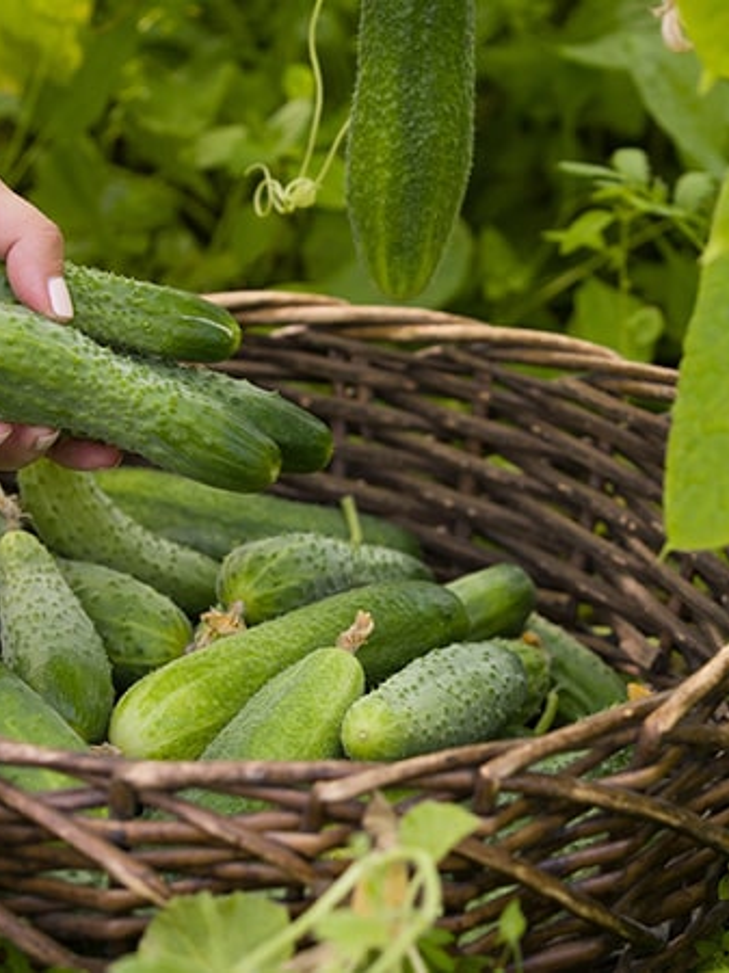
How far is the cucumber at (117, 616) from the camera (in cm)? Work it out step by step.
Edge pixels: (58, 558), (121, 690)
Physical span ~ 5.0 cm
Span in the image = sqrt((121 - 58)**2 + (690 - 558)**2) = 146 px
Focal length ~ 3070 px
Depth = focal length * physical span / span in the image = 3070 * 5.0 / 146 = 105.1 cm
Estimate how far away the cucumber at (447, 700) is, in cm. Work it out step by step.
Edge pixels: (341, 723), (530, 681)
Physical span ~ 6.2 cm
Span in the image = sqrt((530 - 341)**2 + (723 - 681)**2) = 194 px
Depth = focal length * physical span / span in the image = 3070 * 6.2 / 194 = 98.1 cm
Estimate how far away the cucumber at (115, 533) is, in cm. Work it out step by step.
Edge pixels: (18, 472), (208, 608)
Physical span ~ 8.3 cm
Span in the image = sqrt((208 - 18)**2 + (608 - 472)**2) = 234 px
Depth = focal length * physical span / span in the image = 3070 * 8.3 / 234 = 108.9 cm
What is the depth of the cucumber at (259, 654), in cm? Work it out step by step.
Edge pixels: (110, 742), (453, 593)
Physical span ~ 12.3 cm
Span in the image = sqrt((453 - 110)**2 + (742 - 593)**2) = 374 px
Depth = focal length * physical span / span in the image = 3070 * 12.3 / 374 = 101.0 cm
